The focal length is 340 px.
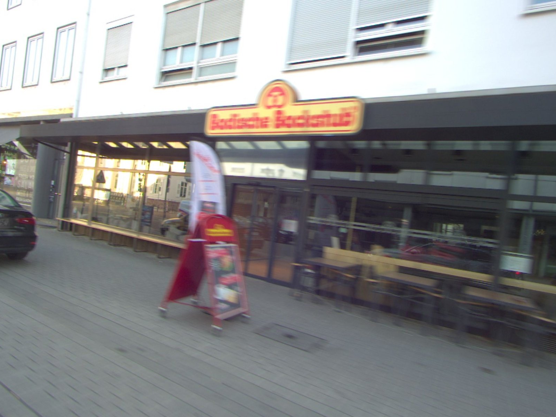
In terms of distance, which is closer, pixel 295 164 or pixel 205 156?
pixel 205 156

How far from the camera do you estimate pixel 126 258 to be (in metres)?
8.17

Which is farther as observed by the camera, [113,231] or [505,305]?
[113,231]

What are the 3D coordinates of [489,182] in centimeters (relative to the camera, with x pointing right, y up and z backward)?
(611, 71, -1030)

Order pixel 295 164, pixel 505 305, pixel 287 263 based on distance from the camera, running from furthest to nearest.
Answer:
pixel 287 263 > pixel 295 164 > pixel 505 305

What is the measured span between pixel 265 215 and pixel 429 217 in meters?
7.99

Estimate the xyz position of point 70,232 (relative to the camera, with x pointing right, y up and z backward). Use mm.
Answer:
(-7031, -801, -11254)

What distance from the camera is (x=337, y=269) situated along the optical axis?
5889 mm

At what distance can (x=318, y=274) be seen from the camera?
6.90m

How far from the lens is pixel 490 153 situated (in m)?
6.96

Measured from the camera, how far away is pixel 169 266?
7.88 meters

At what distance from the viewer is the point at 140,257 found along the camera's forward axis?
8.60 meters

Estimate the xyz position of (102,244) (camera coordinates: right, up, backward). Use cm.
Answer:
(-519, -101, -987)

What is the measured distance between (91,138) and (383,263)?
25.8 ft

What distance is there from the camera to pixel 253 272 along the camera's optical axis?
8.51m

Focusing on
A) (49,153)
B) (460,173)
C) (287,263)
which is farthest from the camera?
(49,153)

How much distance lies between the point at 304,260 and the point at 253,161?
2573mm

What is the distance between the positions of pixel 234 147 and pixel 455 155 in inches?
192

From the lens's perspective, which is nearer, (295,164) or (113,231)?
(295,164)

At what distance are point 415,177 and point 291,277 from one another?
204 inches

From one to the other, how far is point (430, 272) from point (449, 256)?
397mm

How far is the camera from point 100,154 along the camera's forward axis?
10.9 m

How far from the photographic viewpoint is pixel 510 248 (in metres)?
5.51
